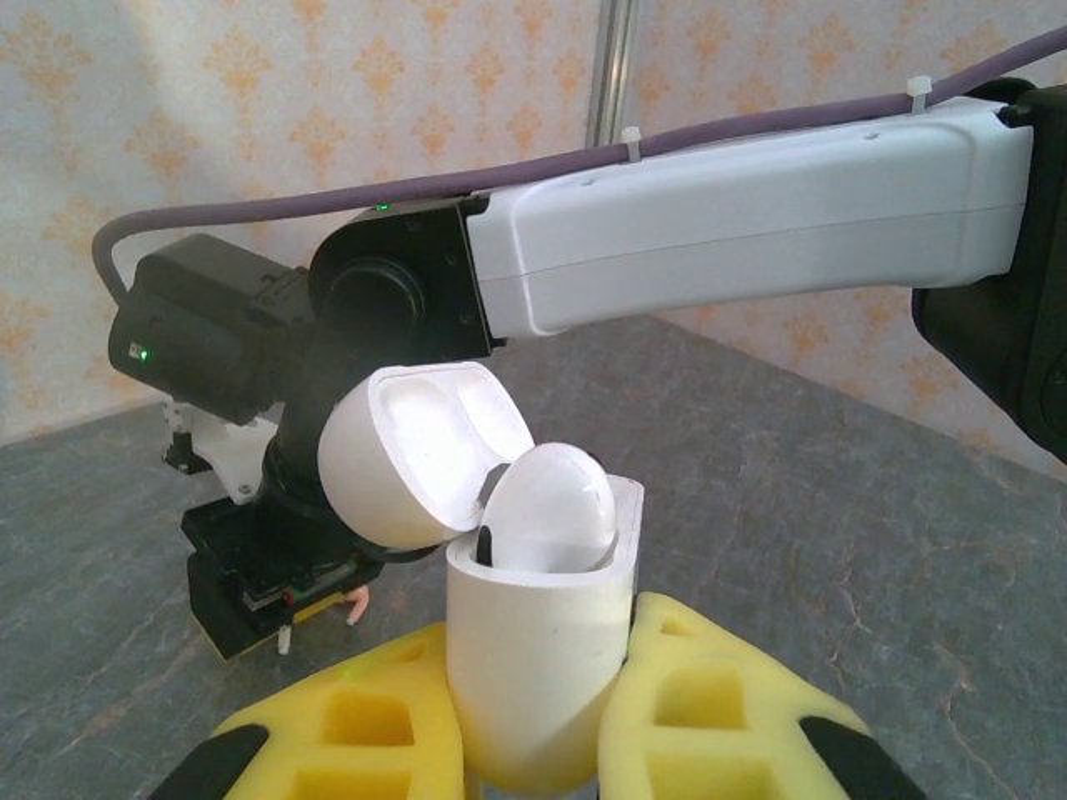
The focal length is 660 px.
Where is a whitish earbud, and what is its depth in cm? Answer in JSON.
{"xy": [551, 507], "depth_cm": 7.1}
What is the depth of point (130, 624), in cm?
39.2
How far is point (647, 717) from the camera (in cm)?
6.3
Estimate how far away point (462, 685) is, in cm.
6.9
